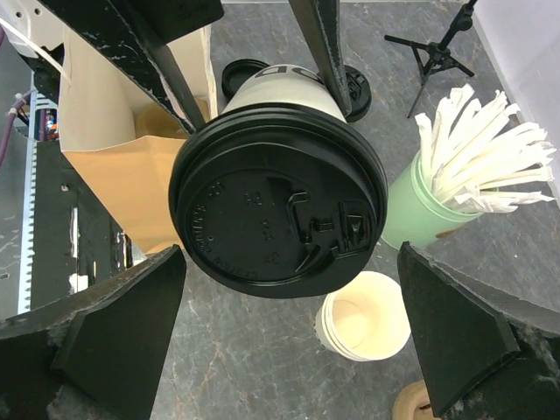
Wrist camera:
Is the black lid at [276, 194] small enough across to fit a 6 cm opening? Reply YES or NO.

NO

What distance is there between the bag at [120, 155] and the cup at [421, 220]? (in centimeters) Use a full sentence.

The bag at [120, 155] and the cup at [421, 220] are 35.9 cm apart.

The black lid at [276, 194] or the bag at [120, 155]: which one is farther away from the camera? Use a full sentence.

Comparing the black lid at [276, 194] with the bag at [120, 155], the object at greater depth is the bag.

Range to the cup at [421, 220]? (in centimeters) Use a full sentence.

Looking through the camera, the cup at [421, 220] is about 48.3 cm away.

